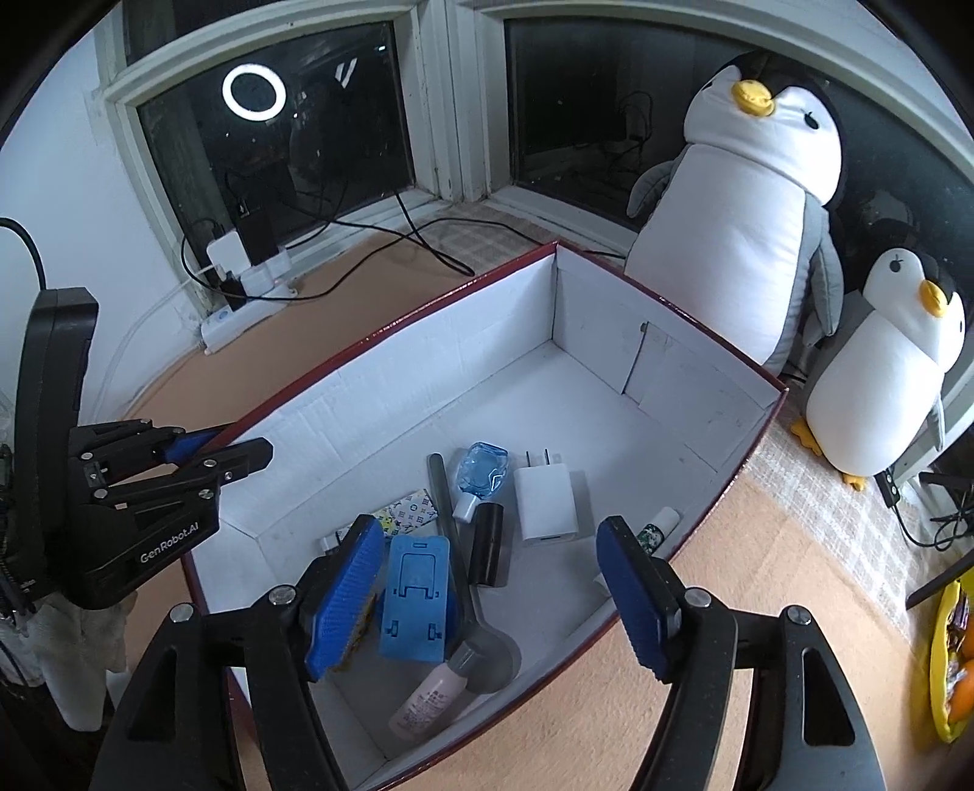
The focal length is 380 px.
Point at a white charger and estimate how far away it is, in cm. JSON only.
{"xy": [545, 505], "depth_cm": 22.3}
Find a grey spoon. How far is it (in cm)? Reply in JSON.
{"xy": [463, 585], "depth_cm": 21.3}
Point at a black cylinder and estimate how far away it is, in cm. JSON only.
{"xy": [487, 545], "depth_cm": 22.1}
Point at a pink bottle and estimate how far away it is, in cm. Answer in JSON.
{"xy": [430, 700], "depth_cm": 15.9}
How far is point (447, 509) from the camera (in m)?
0.244
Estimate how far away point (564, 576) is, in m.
0.219
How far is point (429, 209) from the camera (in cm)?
51.8
